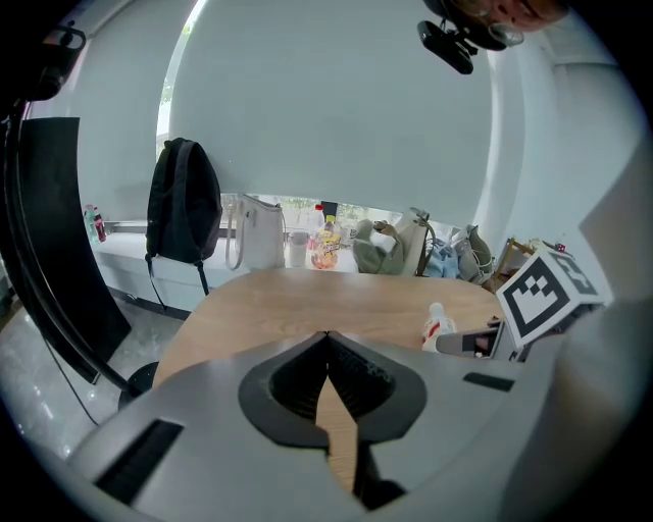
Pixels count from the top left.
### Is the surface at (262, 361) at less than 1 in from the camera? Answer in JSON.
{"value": false}

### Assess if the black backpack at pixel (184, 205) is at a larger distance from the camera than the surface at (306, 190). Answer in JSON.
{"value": false}

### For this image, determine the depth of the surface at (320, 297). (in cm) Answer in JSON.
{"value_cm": 35.6}

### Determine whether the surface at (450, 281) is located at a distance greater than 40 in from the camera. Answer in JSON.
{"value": false}

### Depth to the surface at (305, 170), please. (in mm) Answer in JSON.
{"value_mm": 580}

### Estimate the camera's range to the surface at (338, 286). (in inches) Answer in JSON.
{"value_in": 15.8}

